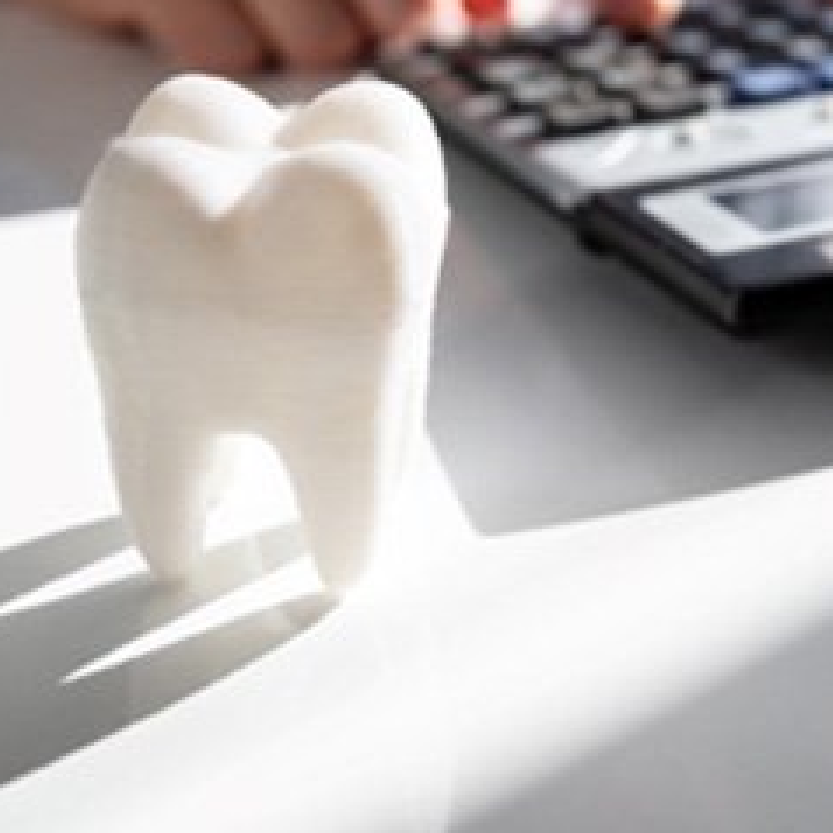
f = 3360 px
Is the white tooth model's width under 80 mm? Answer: Yes.
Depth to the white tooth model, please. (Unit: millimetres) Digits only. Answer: 330
